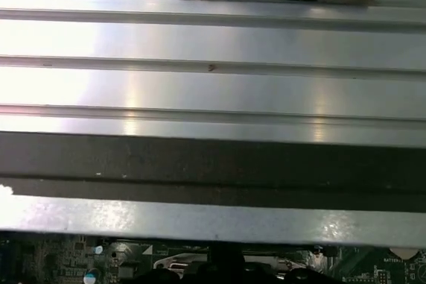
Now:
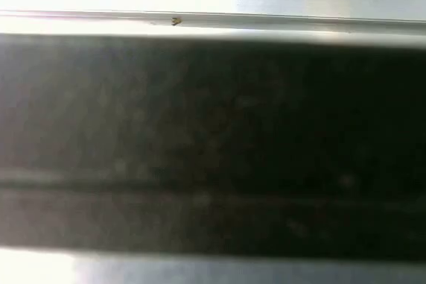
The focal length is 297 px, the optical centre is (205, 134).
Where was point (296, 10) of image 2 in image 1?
[310, 60]
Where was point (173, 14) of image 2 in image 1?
[211, 63]
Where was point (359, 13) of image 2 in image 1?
[361, 63]
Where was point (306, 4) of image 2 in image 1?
[318, 56]
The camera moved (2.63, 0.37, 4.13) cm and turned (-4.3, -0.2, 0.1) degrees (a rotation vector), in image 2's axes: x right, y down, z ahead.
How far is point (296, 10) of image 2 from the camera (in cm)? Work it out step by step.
Same point in image 1: (310, 60)
Lens distortion: small
With the camera's turn undone = (310, 60) rotated by (4.3, 0.2, -0.1) degrees = (313, 36)
Disparity in y = 36 - 10 = 26 px
Pixels from centre = 36 - 134 = -98 px
Depth = (focal length × move down - pixels from centre × move ahead) / disparity = (297 × 0.37 - (-98) × 4.13) / 26 = (109.89 - (-404.74)) / 26 = 514.63 / 26 = 19.8 cm
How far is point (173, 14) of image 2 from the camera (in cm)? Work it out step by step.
Same point in image 1: (211, 63)
Lens distortion: small
With the camera's turn undone = (211, 63) rotated by (4.3, 0.2, -0.1) degrees = (212, 39)
Disparity in x = 212 - 173 = 39 px
Pixels from centre = 212 - 205 = 7 px
Depth = (focal length × move right - pixels from centre × move ahead) / disparity = (297 × 2.63 - 7 × 4.13) / 39 = (781.11 - 28.91) / 39 = 752.2 / 39 = 19.3 cm
